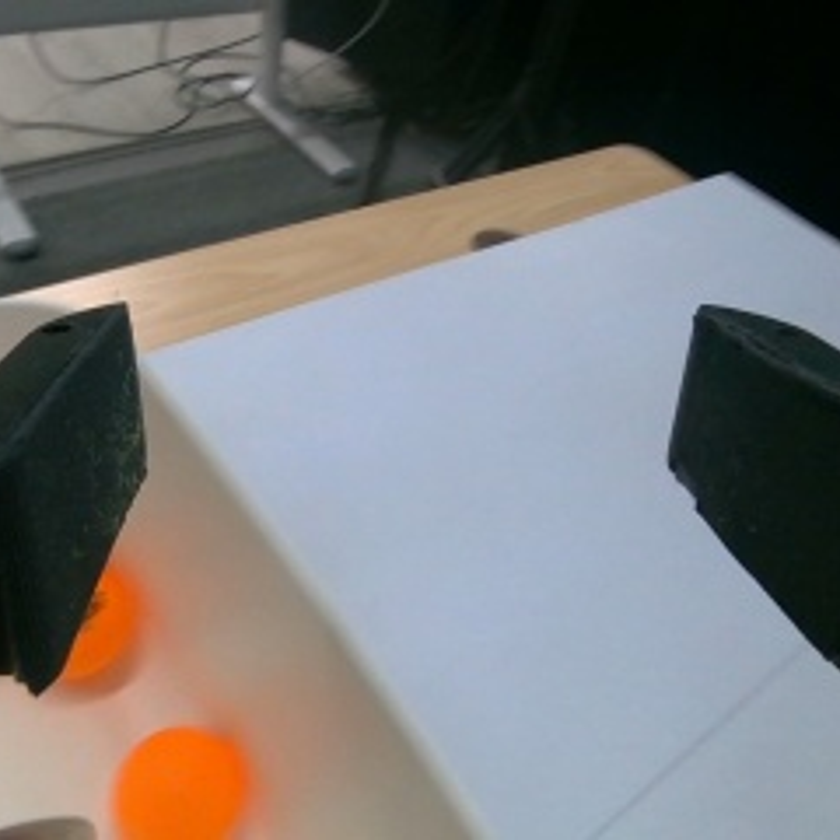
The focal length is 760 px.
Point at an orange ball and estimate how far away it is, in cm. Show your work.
Position in the image: (183, 778)
Endpoints: (117, 784), (246, 784)
Size in the image = 246 − 117 = 129 px
Real size ≈ 4.2 cm
Distance from the camera = focal length × real size ÷ size in the image = 760 × 4.2 ÷ 129 = 24.7 cm
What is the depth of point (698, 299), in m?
0.523
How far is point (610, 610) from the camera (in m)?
0.337
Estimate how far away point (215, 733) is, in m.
0.258
